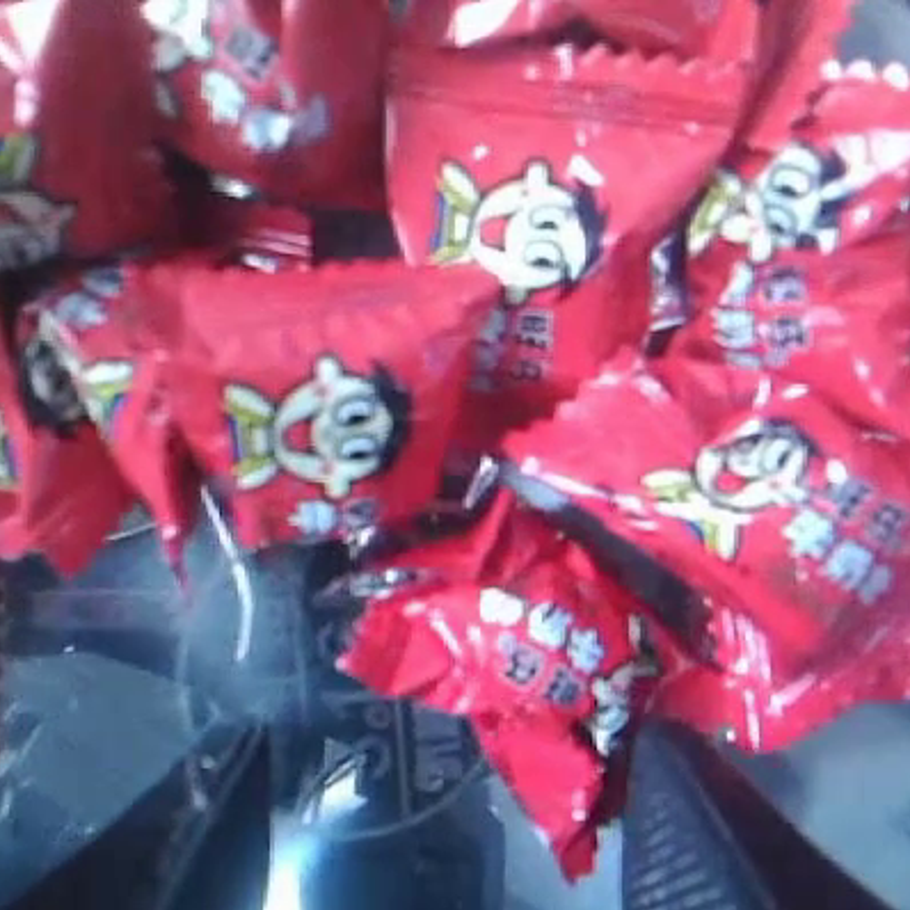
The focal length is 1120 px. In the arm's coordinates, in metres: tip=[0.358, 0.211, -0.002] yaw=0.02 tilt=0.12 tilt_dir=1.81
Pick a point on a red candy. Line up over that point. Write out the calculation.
Red candy: pixel (545, 165)
Where the gripper would land: (454, 756)
Gap right in the image ~ 0.007 m
Gap up in the image ~ 0.065 m
Image right, in the arm's axes = (cos(yaw), sin(yaw)) = (cos(0.02), sin(0.02)) = (1.000, 0.020)
Image up, in the arm's axes = (-sin(yaw), cos(yaw)) = (-0.020, 1.000)
Move = gap right * image right + gap up * image up = 0.007 * (1.000, 0.020) + 0.065 * (-0.020, 1.000) = (0.006, 0.065) m
Target = tip + move = (0.358, 0.211) + (0.006, 0.065) = (0.364, 0.276) m
Distance to move = sqrt(0.006**2 + 0.065**2) = 0.065 m
Lined up to begin with (within 0.02 m)? 0.065 >= 0.02, so no
